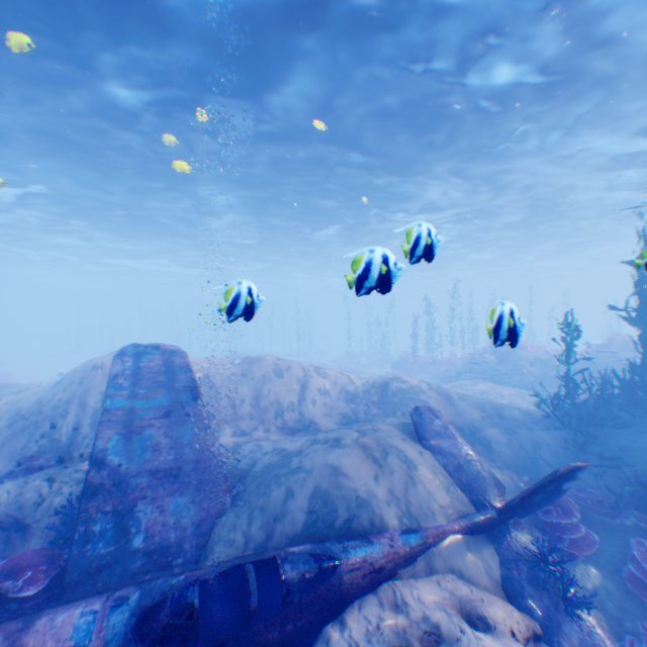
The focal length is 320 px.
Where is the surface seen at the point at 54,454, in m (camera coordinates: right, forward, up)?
(-7.46, 8.96, -3.63)

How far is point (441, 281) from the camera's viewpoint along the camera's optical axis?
6344cm

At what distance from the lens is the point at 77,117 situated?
1294 centimetres

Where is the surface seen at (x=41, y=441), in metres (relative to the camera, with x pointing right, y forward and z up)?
(-7.97, 9.16, -3.33)

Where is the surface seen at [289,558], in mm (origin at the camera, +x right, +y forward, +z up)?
(-469, 4484, -3258)

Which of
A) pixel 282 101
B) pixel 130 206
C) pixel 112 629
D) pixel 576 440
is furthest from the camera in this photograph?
pixel 130 206

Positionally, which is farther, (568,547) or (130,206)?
(130,206)

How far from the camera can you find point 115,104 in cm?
1216

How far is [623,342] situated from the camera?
19.6 metres

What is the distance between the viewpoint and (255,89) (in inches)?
448

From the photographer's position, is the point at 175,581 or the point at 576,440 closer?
the point at 175,581

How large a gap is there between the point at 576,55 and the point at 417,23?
5298 mm

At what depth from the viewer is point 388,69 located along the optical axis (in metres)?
10.5

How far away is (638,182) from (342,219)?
59.7 ft

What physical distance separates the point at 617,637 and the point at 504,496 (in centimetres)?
244

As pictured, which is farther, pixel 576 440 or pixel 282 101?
pixel 282 101

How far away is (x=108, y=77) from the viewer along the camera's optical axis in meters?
10.8

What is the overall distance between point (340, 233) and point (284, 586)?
2784cm

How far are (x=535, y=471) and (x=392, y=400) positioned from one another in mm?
4029

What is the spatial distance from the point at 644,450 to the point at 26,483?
14.5 meters

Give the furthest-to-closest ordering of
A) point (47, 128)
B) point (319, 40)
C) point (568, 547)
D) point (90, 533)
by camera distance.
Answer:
1. point (47, 128)
2. point (319, 40)
3. point (568, 547)
4. point (90, 533)

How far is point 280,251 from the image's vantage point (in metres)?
36.8

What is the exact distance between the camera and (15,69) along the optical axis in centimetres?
1047
